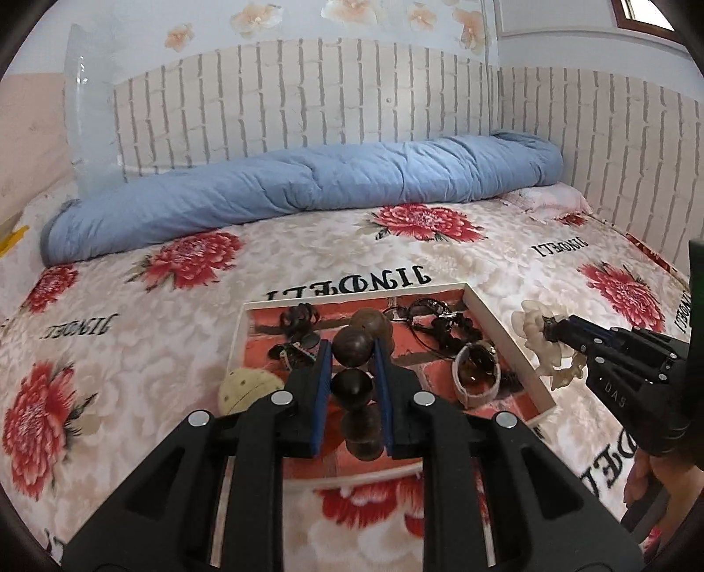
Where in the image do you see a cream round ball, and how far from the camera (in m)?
[251,390], 0.194 m

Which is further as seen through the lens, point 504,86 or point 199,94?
point 504,86

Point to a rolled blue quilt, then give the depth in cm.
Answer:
(308, 189), 68.4 cm

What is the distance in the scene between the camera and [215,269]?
49.3cm

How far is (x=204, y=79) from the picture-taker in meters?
0.722

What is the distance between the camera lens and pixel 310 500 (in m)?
0.175

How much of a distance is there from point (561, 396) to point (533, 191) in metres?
0.793

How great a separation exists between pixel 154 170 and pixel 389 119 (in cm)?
103.5

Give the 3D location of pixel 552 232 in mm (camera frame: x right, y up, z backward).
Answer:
(603, 145, -646)

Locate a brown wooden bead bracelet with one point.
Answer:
(352, 348)

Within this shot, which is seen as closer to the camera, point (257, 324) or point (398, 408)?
point (398, 408)

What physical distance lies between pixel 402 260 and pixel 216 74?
1.007 meters

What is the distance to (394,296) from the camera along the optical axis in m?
0.384

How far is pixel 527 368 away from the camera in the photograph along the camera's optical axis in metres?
0.256

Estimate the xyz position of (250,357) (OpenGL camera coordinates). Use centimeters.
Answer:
(-12.4, -9.6, -30.9)

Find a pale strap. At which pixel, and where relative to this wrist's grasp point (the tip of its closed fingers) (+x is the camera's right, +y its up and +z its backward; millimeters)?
(478,370), offset (150, -72, -156)

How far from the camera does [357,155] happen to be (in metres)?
0.779

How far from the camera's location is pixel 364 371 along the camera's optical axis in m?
0.121

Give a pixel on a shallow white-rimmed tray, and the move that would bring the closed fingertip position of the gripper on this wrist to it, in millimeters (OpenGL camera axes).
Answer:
[506,335], offset (196, -35, -170)

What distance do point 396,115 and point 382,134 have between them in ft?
0.367

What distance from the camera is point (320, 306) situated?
0.369 m

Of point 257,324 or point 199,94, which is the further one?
point 199,94
